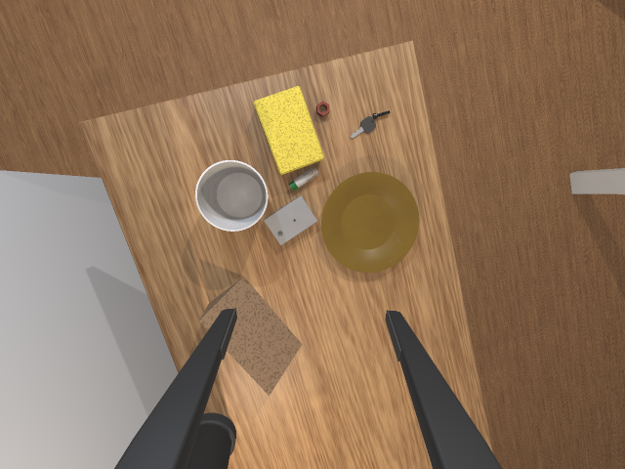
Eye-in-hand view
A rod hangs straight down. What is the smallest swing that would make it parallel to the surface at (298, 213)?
89 deg.
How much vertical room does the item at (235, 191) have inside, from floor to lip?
9cm.
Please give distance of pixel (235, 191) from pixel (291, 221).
10cm.
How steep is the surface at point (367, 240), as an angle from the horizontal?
0 deg.
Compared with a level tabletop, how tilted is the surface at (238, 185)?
0 deg.
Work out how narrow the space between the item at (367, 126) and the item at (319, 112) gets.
5cm.
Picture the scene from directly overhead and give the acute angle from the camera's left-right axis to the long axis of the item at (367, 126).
34 deg.
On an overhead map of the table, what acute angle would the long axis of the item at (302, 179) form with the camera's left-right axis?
33 deg.
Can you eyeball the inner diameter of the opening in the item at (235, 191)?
9cm.
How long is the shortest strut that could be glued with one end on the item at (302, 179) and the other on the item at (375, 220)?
4cm.
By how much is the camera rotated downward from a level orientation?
79 deg.
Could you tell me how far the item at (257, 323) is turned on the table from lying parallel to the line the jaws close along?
52 deg.
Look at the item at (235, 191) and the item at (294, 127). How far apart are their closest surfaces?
3cm.
